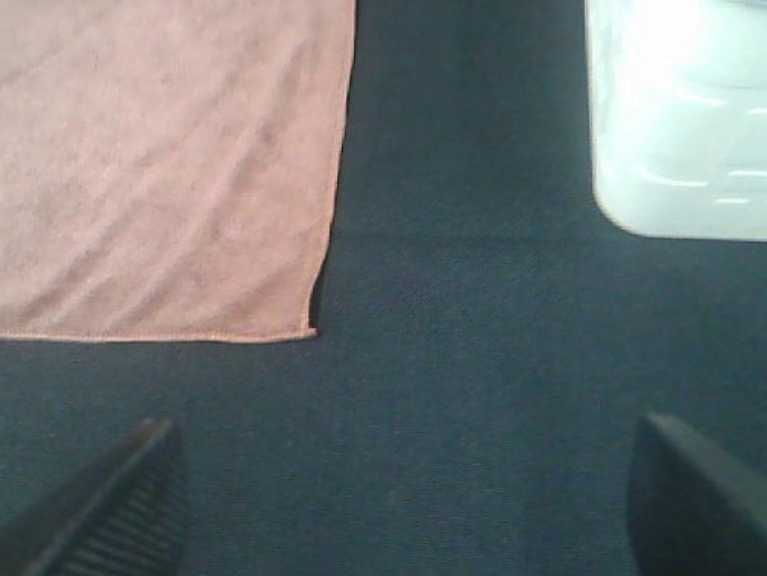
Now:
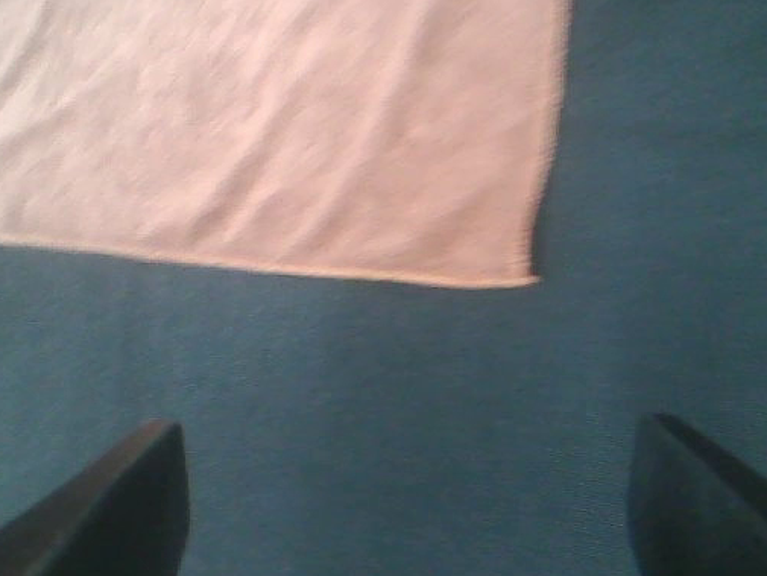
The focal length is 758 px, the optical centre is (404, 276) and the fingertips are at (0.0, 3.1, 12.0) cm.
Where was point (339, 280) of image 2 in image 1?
[158, 343]
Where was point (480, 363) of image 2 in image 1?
[269, 400]
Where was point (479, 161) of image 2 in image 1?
[275, 255]
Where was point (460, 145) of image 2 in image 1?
[262, 244]
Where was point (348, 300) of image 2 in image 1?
[163, 360]
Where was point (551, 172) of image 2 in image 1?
[324, 262]
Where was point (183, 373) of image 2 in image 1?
out of view
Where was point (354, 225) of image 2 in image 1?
[174, 301]
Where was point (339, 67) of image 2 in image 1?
[172, 191]
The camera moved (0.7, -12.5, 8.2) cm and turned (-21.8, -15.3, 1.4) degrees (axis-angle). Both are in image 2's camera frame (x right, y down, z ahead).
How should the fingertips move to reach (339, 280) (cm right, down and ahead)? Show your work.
Same point in image 1: (158, 343)
Lens distortion: small
With the camera's turn undone = (158, 343) rotated by (21.8, 15.3, -1.4) degrees = (364, 54)
Parallax in y = 54 - 280 = -226 px
Pixels from centre = 54 - 276 = -222 px
Depth = (focal length × move down - pixels from centre × move ahead) / parallax = (758 × (-12.5) - (-222) × 8.2) / (-226) = (-9475 - (-1820.4)) / (-226) = -7654.6 / (-226) = 33.9 cm
Right of the camera = (x - centre x) × depth / focal length = (339 - 404) × 33.9 / 758 = -2.9 cm
Down from the camera = (y - centre y) × depth / focal length = (280 - 276) × 33.9 / 758 = 0.2 cm
Offset = (right, down, depth) - fingertips = (-2.9, 0.2, 33.9) - (0.0, 3.1, 12.0) = (-2.9, -2.9, 21.9) cm
Between the fingers? no
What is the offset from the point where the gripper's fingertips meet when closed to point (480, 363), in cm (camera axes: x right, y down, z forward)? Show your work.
Same point in image 1: (269, 400)
Lens distortion: small
With the camera's turn undone = (269, 400) rotated by (21.8, 15.3, -1.4) degrees = (475, 107)
Parallax in y = 107 - 363 = -256 px
Pixels from centre = 107 - 276 = -169 px
Depth = (focal length × move down - pixels from centre × move ahead) / parallax = (758 × (-12.5) - (-169) × 8.2) / (-256) = (-9475 - (-1385.8)) / (-256) = -8089.2 / (-256) = 31.6 cm
Right of the camera = (x - centre x) × depth / focal length = (480 - 404) × 31.6 / 758 = 3.2 cm
Down from the camera = (y - centre y) × depth / focal length = (363 - 276) × 31.6 / 758 = 3.6 cm
Offset = (right, down, depth) - fingertips = (3.2, 3.6, 31.6) - (0.0, 3.1, 12.0) = (3.2, 0.5, 19.6) cm
Between the fingers? no
